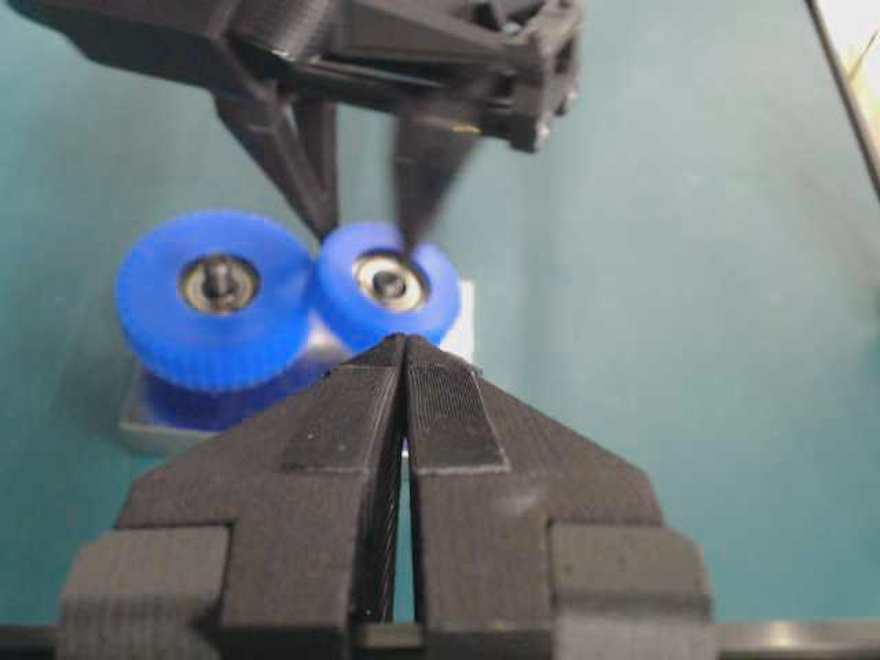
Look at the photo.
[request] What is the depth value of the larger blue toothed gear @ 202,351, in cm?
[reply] Approximately 34.5 centimeters.
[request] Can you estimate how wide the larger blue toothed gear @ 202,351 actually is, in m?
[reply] Just about 0.077 meters.
